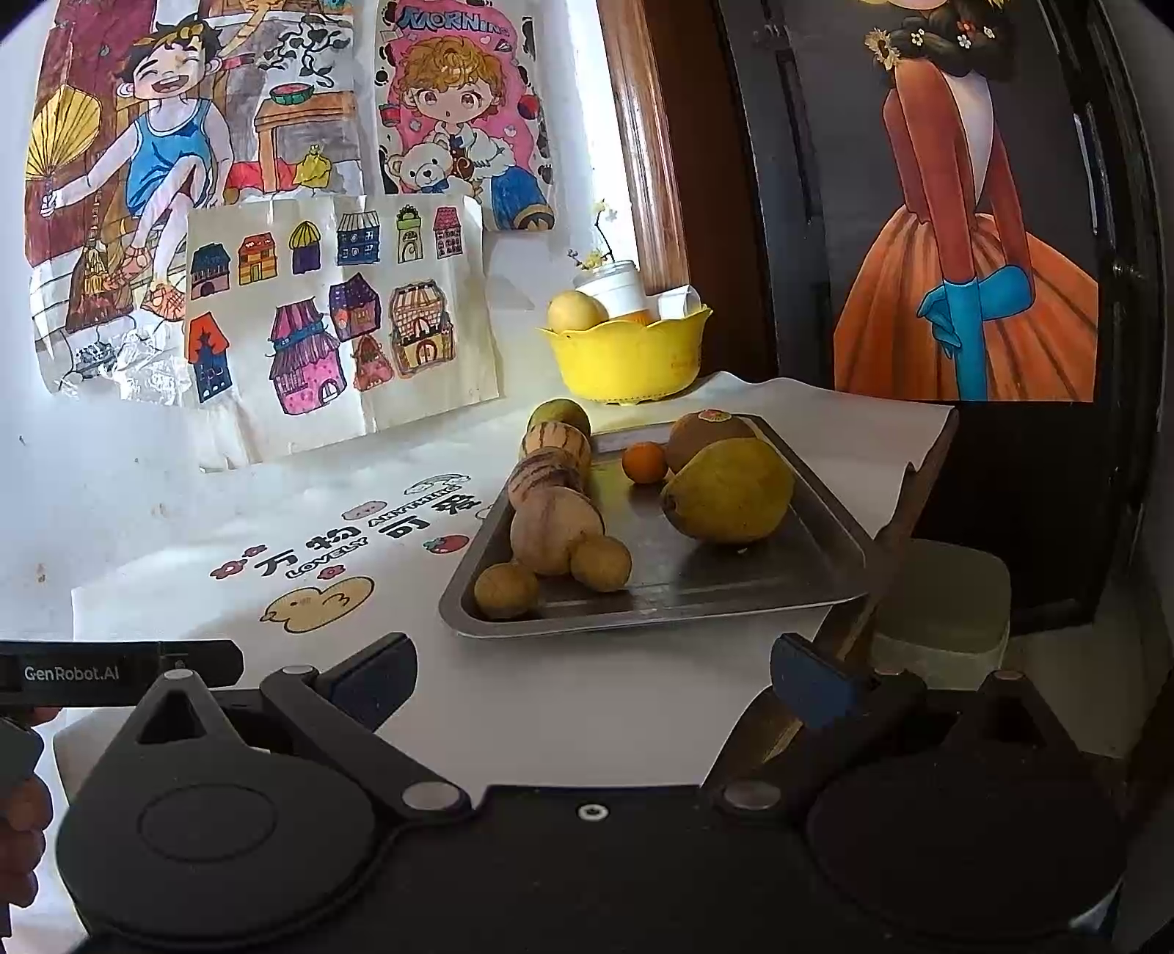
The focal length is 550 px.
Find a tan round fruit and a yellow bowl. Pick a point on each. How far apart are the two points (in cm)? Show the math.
Tan round fruit: pixel (507, 588), depth ≈ 24.1 cm
Yellow bowl: pixel (617, 362), depth ≈ 58.6 cm
Gap across the image ≈ 20.3 cm
Depth gap = 58.6 − 24.1 = 34.5 cm
Straight-line distance = √(gap across the image² + depth gap²) = √(20.3² + 34.5²) = 40.0 cm
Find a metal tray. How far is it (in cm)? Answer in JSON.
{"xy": [821, 558], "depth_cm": 25.5}
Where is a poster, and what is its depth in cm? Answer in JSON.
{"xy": [458, 100], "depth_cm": 53.0}
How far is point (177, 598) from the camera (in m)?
0.31
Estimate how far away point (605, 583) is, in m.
0.25
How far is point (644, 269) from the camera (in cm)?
71.2
